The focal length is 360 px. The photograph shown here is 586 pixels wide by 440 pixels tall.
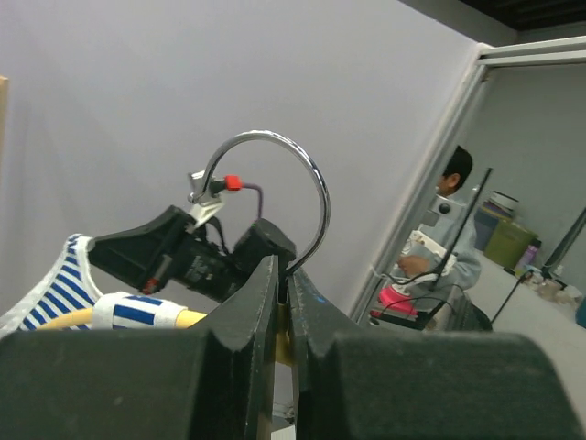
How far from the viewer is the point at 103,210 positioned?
678 millimetres

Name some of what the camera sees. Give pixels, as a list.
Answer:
- metal hook (314,170)

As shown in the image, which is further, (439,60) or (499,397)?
(439,60)

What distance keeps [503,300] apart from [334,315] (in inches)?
109.51

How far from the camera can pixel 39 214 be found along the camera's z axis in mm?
668

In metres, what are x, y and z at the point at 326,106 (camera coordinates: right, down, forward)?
(0.075, -0.215, 0.664)

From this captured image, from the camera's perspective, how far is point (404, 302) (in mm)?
1542

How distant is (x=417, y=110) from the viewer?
69.7 cm

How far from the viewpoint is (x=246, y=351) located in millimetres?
61

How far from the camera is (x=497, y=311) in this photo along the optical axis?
2414 millimetres

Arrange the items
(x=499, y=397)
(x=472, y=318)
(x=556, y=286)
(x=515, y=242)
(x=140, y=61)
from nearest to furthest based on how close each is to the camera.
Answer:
1. (x=499, y=397)
2. (x=140, y=61)
3. (x=472, y=318)
4. (x=556, y=286)
5. (x=515, y=242)

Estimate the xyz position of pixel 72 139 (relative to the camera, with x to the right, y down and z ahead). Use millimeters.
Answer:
(-372, -146, 622)

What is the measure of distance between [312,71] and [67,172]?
0.48 meters

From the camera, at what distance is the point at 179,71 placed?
23.64 inches

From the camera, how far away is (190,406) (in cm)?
3.5

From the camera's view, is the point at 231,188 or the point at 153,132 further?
the point at 153,132

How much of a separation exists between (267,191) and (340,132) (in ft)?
0.59

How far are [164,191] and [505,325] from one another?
245.4cm
